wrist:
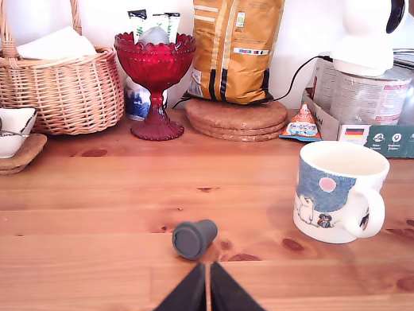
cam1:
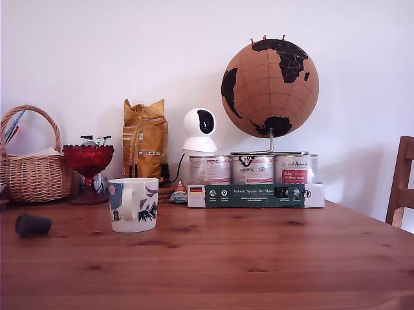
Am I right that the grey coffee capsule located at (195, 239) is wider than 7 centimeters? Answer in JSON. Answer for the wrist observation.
{"value": false}
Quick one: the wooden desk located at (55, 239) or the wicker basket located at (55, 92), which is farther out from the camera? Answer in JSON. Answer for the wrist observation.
{"value": "wicker basket"}
